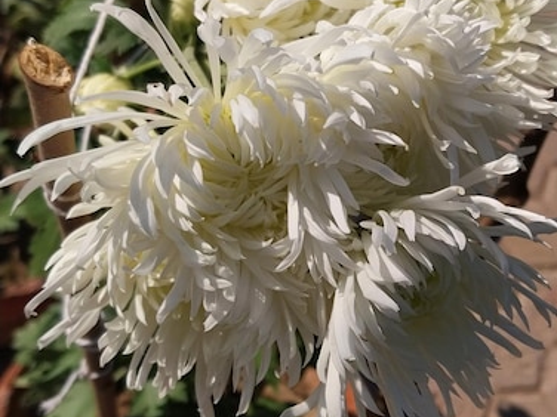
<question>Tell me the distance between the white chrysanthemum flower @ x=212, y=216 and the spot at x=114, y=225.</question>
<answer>3.2 centimetres</answer>
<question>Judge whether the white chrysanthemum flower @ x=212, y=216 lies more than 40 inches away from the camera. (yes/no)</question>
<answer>No</answer>
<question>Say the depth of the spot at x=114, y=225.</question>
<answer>42.7 centimetres</answer>
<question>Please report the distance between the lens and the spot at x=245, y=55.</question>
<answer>41.8 centimetres</answer>
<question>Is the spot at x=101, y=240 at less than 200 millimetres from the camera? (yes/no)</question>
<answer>No</answer>
